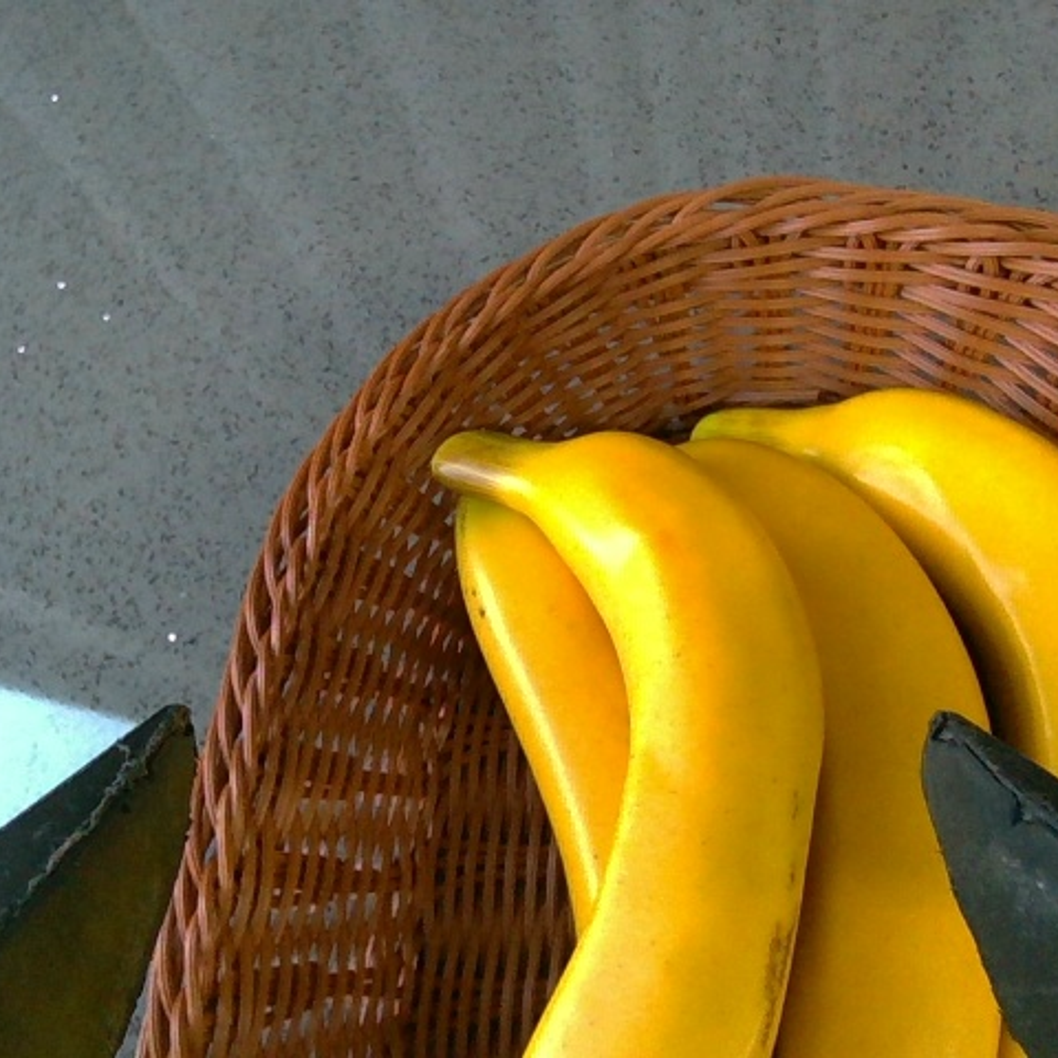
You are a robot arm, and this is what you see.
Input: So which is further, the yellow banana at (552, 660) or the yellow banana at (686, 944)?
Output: yellow banana at (552, 660)
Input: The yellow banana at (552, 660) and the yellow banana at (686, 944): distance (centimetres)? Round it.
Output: 7
